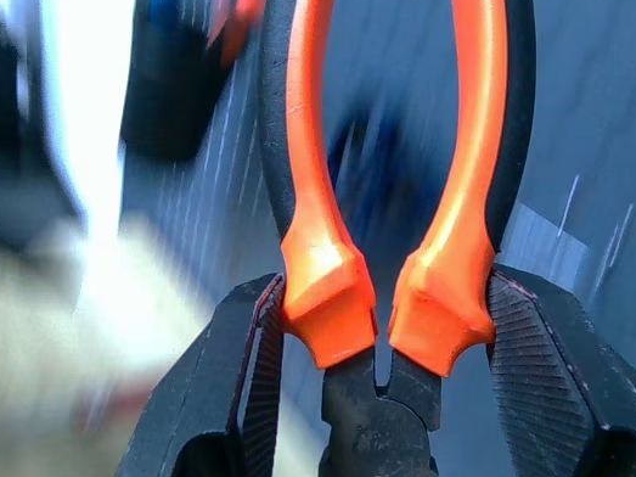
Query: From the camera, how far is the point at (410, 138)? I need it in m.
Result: ~0.281 m
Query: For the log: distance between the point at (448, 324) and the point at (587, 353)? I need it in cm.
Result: ~2.5 cm
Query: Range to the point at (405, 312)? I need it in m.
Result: ~0.089 m
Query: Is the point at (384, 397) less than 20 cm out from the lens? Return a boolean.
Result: True
